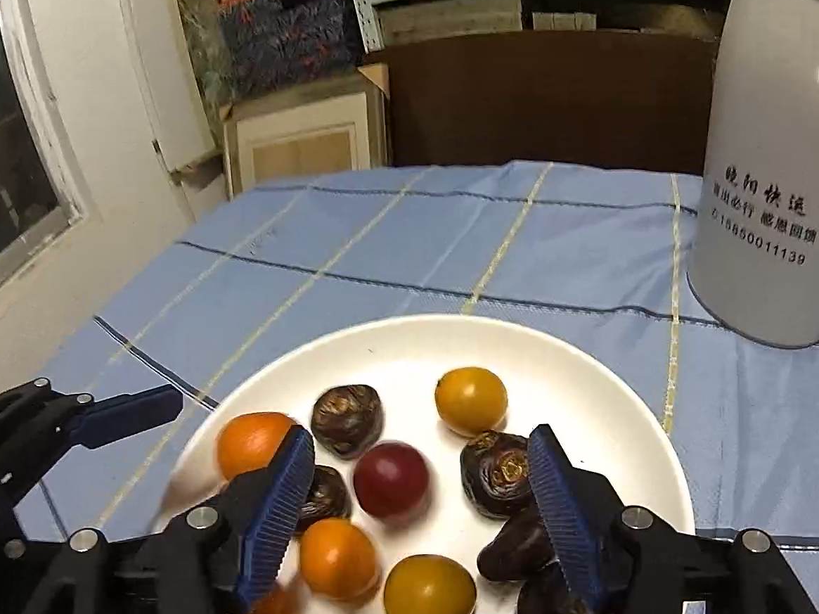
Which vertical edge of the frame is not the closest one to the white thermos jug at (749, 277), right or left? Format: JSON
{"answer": "left"}
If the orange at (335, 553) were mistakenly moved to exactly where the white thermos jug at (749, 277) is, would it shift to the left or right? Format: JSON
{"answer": "right"}
